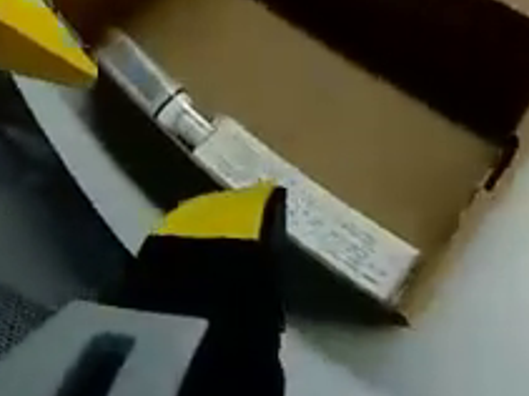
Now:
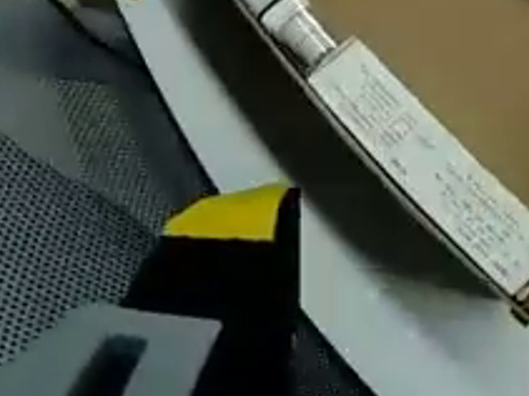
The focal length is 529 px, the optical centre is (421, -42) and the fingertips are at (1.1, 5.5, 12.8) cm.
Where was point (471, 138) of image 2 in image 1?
[329, 181]
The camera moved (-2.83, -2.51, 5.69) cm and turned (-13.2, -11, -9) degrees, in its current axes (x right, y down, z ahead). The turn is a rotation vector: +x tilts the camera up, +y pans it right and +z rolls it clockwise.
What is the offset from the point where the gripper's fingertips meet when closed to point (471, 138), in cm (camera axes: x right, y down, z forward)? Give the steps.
In image 1: (329, 181)
Lens distortion: too large to triangulate
Depth ≈ 24.6 cm
Right of the camera ≈ 2.5 cm
Down from the camera ≈ 8.8 cm
Offset = (right, down, depth) - fingertips = (2.5, 8.8, 24.6) - (1.1, 5.5, 12.8) = (1.4, 3.3, 11.8) cm
Would closing now pinch that exact spot? no
